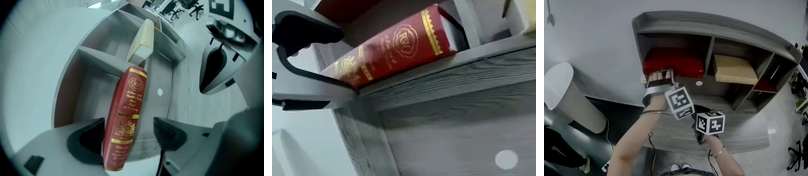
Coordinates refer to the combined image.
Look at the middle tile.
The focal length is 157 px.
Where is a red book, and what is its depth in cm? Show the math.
Position in the image: (391, 53)
Opposite edges: (383, 30), (402, 71)
Size in the image = √((402 - 383)² + (71 - 30)²) = 45 px
Physical size ≈ 5.2 cm
Depth = focal length × physical size / size in the image = 157 × 5.2 / 45 = 18.1 cm
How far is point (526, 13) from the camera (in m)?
0.088
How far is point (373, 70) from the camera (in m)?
0.190
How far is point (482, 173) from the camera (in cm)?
34.0
